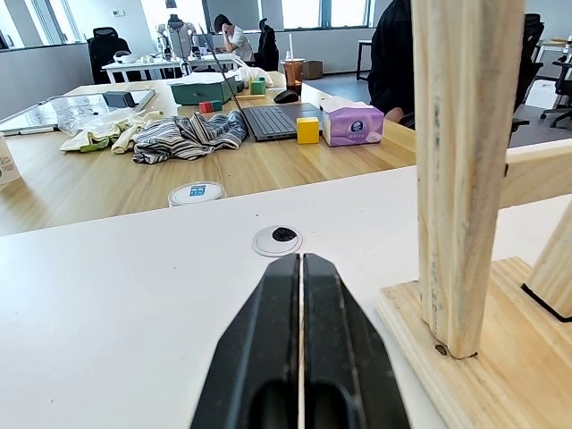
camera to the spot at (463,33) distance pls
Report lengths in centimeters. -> approximately 9.1 cm
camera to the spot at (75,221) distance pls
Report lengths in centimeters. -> approximately 38.0 cm
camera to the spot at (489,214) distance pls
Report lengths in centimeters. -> approximately 12.1 cm
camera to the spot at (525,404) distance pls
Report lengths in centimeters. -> approximately 15.0 cm
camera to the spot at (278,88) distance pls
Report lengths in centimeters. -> approximately 116.1 cm
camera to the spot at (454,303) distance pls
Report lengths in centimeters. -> approximately 15.5 cm
